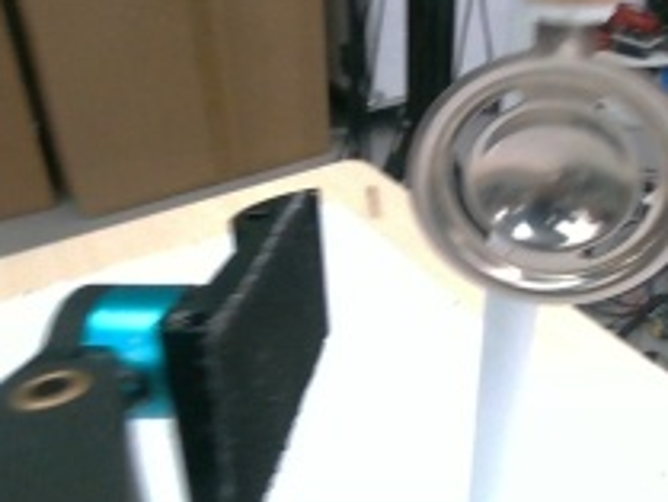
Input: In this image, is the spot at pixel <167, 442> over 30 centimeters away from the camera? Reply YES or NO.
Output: YES.
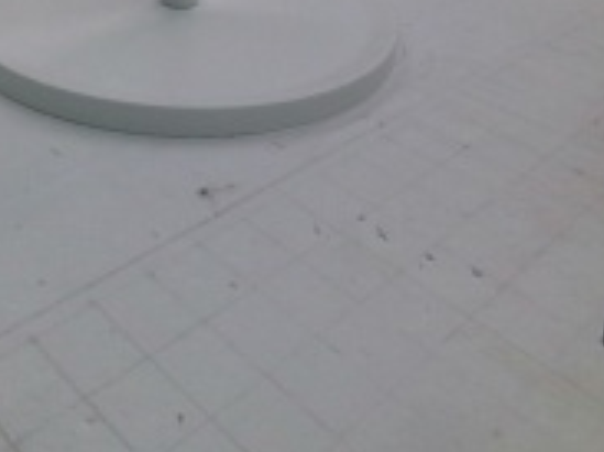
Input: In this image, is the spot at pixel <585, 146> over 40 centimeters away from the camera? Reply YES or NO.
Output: NO.
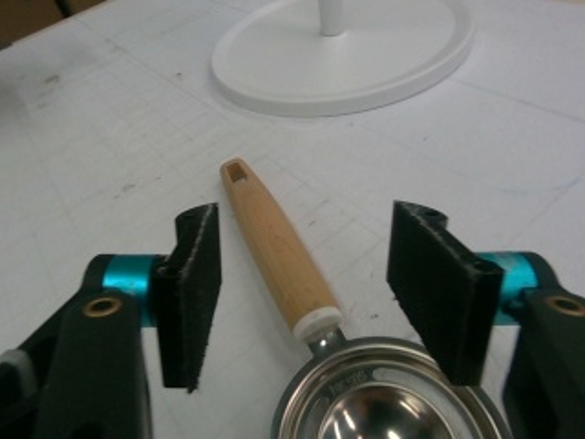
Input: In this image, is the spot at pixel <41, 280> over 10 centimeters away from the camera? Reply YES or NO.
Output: YES.
